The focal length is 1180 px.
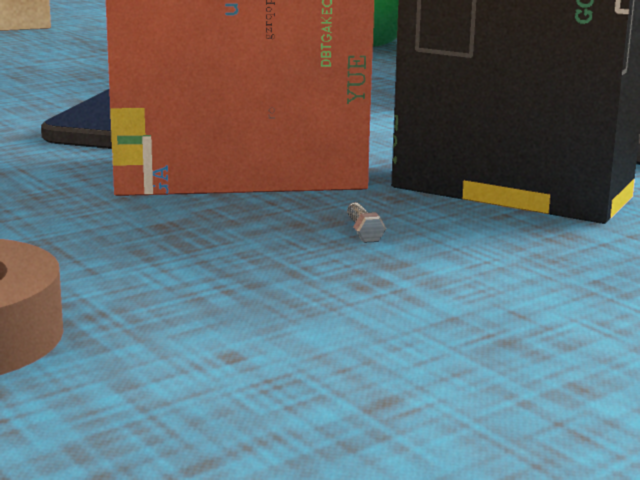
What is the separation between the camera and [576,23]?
1.369 ft

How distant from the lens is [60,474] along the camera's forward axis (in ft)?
0.871

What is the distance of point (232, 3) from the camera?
0.437 metres

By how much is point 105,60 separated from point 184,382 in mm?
429

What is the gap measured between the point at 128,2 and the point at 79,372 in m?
0.170

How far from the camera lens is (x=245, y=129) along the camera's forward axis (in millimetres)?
454

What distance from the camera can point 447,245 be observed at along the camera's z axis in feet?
1.348

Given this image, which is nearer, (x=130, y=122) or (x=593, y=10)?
(x=593, y=10)

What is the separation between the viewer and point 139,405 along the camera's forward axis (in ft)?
0.974

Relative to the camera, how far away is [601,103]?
42.2cm

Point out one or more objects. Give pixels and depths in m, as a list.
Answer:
- bolt (366, 223): 0.409 m

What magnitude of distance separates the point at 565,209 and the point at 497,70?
0.189 ft

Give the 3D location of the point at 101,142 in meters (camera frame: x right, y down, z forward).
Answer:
(-0.096, -0.043, 0.518)

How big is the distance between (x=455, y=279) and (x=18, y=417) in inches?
5.98

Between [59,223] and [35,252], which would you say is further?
[59,223]

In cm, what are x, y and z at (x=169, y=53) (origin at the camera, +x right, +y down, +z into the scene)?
(-5.6, -6.9, 44.0)

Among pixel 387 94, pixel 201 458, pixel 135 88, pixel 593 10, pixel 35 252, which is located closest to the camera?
pixel 201 458

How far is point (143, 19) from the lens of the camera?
435 mm
